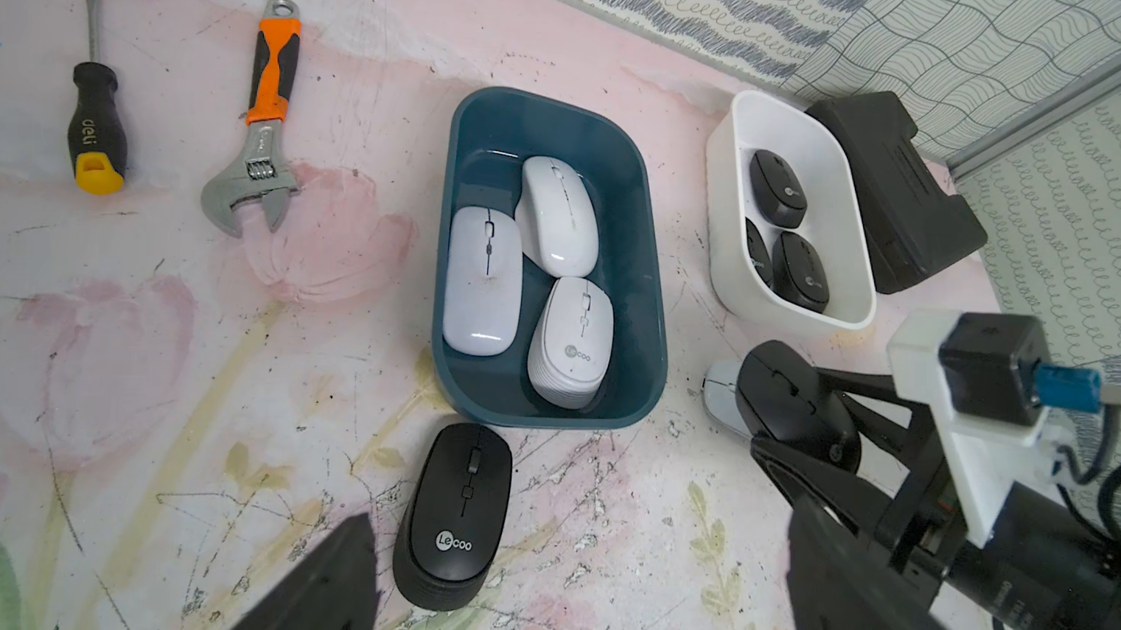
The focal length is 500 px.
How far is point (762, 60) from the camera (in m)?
0.684
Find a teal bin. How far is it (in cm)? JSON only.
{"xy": [508, 124], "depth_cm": 41.7}
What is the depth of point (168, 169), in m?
0.327
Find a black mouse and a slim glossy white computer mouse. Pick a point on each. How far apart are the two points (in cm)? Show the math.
Black mouse: at (449, 533), depth ~ 28.6 cm
Slim glossy white computer mouse: at (567, 358), depth ~ 35.9 cm
Gap across the image ~ 10.5 cm
Depth gap = 35.9 - 28.6 = 7.3 cm
Total distance = sqrt(gap across the image**2 + depth gap**2) = sqrt(10.5**2 + 7.3**2) = 12.8 cm
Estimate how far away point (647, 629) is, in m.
0.340
